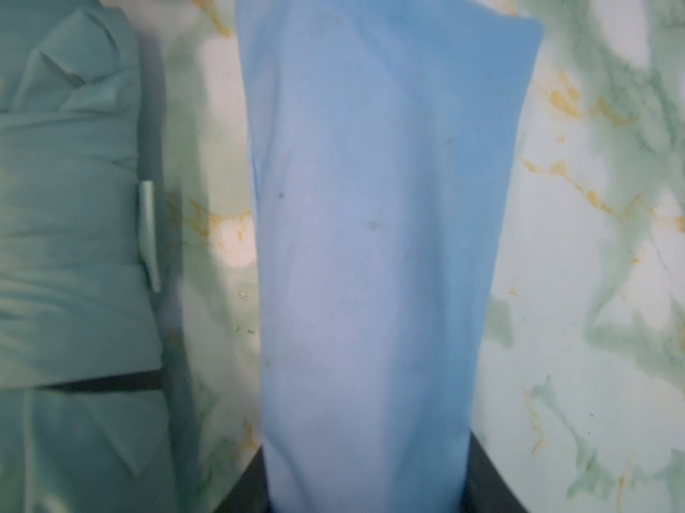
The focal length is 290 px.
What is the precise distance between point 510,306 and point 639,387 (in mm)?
66

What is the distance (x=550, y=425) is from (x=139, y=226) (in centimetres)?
15.7

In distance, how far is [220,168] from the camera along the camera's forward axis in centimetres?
10.0

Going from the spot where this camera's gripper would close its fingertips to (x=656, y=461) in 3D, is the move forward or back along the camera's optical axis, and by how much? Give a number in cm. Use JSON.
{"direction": "forward", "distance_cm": 1.8}

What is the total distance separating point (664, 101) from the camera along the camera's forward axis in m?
0.112

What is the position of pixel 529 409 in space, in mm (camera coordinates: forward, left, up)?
(109, -73, -56)

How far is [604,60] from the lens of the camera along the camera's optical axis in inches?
4.32

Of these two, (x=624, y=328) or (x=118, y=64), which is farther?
(x=624, y=328)

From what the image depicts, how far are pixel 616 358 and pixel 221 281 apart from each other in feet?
0.511

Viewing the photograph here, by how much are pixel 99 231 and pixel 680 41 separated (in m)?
0.221

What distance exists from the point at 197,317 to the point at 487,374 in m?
0.107

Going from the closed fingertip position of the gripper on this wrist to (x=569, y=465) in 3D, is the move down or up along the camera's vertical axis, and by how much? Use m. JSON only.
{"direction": "down", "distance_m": 0.029}

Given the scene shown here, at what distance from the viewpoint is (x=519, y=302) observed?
10.8 centimetres

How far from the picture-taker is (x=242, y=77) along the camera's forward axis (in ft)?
0.327

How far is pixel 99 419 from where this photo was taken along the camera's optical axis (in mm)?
66

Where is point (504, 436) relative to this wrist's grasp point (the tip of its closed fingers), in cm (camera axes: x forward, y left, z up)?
(1.3, -5.7, -1.6)

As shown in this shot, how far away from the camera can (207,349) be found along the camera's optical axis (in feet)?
0.330

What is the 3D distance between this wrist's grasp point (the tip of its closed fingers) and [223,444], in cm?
4.8

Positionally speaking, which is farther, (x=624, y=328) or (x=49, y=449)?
(x=624, y=328)

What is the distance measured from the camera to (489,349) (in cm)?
10.8

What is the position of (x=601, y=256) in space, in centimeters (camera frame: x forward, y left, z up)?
(11.1, -10.5, 0.0)

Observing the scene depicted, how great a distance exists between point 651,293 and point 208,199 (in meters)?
0.177

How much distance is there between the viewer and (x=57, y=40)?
0.219ft

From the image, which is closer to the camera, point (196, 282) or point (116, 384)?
point (116, 384)

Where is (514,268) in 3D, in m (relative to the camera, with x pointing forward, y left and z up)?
(0.108, -0.067, -0.004)
